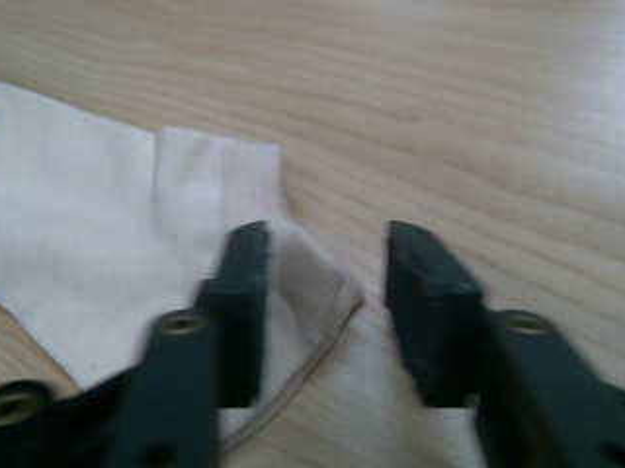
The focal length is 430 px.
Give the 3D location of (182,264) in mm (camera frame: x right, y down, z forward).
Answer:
(-32, 8, 104)

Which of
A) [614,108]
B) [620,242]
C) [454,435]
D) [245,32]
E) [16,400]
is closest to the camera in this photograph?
[16,400]

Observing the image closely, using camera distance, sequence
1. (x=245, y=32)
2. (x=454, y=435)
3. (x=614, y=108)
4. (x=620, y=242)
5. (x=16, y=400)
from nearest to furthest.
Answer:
(x=16, y=400) < (x=454, y=435) < (x=620, y=242) < (x=614, y=108) < (x=245, y=32)

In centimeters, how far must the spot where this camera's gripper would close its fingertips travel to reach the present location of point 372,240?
2.6

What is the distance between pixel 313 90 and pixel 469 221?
8.5cm

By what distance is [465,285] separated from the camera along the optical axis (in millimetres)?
71

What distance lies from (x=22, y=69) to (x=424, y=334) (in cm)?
25.2

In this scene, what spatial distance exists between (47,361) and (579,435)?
0.120m

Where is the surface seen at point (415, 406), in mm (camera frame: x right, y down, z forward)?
(25, 43, 107)

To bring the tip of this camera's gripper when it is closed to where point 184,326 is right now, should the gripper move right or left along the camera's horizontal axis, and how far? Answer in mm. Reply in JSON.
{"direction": "left", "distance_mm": 25}

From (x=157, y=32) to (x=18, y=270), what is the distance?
0.152 metres

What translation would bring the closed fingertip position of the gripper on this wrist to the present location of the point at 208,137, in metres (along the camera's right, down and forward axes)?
(-0.034, -0.035, 0.010)

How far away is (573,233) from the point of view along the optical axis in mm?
126

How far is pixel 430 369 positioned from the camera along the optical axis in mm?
74

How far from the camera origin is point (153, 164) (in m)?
0.126

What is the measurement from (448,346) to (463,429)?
4.3 cm

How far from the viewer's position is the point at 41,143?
0.156 meters

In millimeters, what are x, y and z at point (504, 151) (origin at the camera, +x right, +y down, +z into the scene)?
(64, -28, 145)

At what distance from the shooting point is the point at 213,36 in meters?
0.209

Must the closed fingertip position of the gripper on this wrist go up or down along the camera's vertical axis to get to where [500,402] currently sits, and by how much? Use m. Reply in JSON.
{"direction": "down", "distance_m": 0.018}

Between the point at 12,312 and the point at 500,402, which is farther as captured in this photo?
the point at 12,312

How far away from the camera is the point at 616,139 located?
14.1cm

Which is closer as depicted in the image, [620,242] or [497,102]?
[620,242]

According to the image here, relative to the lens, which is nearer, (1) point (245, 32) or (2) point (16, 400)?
(2) point (16, 400)

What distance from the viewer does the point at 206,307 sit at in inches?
2.77

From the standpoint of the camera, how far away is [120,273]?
11.1 centimetres

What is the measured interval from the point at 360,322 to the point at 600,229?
7.6 centimetres
